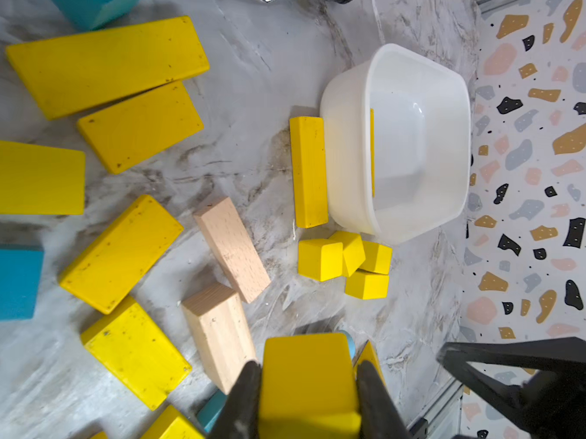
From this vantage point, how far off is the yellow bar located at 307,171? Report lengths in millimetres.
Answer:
about 253 mm
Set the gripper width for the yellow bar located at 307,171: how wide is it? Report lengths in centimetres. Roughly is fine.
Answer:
about 3 cm
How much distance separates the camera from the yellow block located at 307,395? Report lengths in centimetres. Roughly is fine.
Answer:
about 8 cm
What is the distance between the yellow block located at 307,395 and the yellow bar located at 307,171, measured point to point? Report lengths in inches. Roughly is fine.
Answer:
about 7 in
